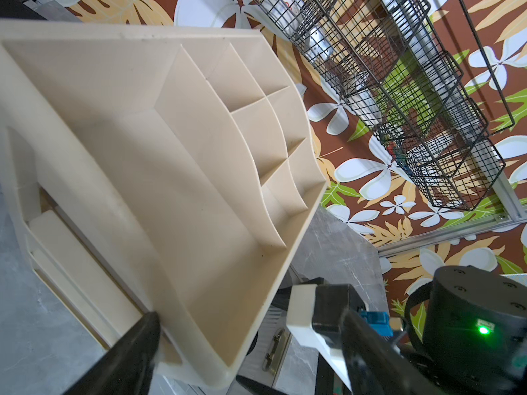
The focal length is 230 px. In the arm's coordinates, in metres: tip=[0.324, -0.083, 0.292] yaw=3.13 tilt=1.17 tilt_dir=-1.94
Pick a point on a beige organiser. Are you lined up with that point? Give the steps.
Beige organiser: pixel (154, 123)
Where the gripper would land if lowered straight down: (104, 345)
Error right in the image ≈ -0.051 m, after correcting for the viewing angle (in raw pixels, the point is right of the landing spot)
Error up in the image ≈ 0.130 m
Image right, in the arm's axes = (cos(yaw), sin(yaw)) = (cos(3.13), sin(3.13)) = (-1.000, 0.012)
Image up, in the arm's axes = (-sin(yaw), cos(yaw)) = (-0.012, -1.000)
Move = error right * image right + error up * image up = -0.051 * (-1.000, 0.012) + 0.130 * (-0.012, -1.000) = (0.049, -0.131) m
Target = tip + move = (0.324, -0.083) + (0.049, -0.131) = (0.373, -0.214) m
Distance to move = sqrt(0.049^2 + (-0.131)^2) = 0.140 m
Lined up (within 0.02 m)? 0.140 >= 0.02, so no
